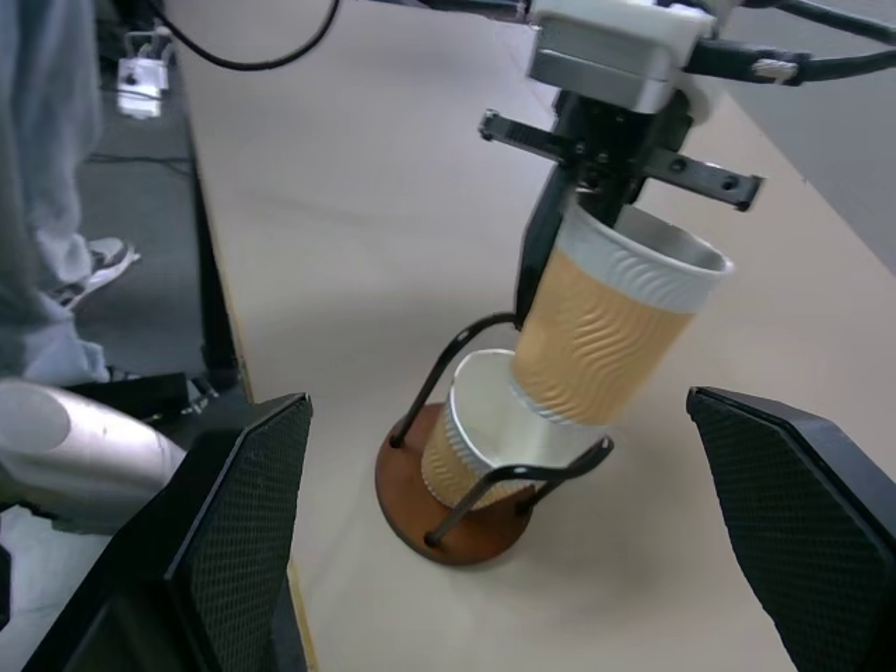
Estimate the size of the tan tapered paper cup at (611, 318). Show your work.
Real span ≈ 9.9 cm
Edges: (563, 418), (659, 220)
Apparent span = √((659 − 563)² + (418 − 220)²) = 220 px
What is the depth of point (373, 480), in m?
0.341
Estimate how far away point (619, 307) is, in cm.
21.3
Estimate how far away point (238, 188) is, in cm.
43.8
